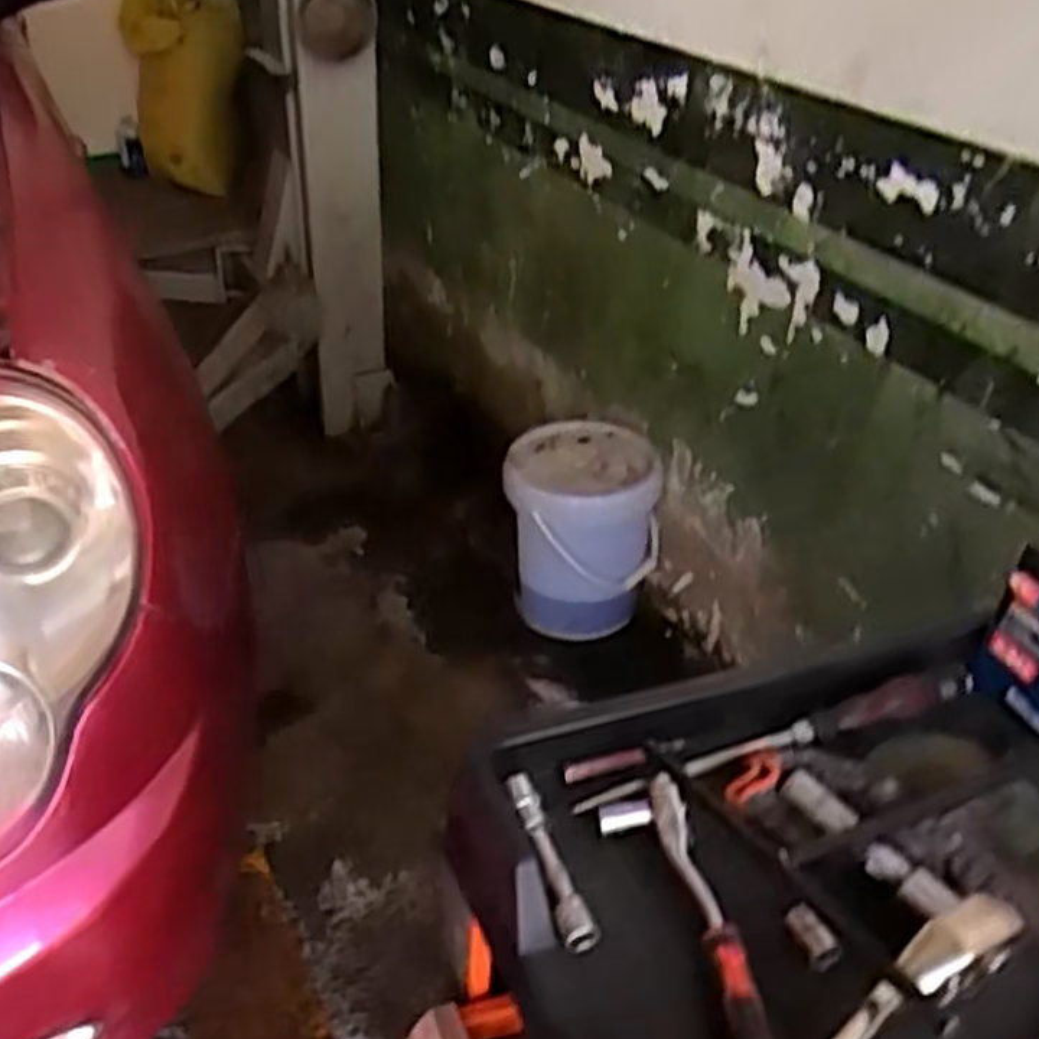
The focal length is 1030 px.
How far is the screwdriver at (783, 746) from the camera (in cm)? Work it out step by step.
Opposite edges: (578, 802), (953, 700)
Actual size across the view ≈ 21.2 cm
Apparent size = √((953 − 578)² + (802 − 700)²) = 389 px
Depth = focal length × actual size ÷ apparent size = 1030 × 21.2 ÷ 389 = 56.1 cm
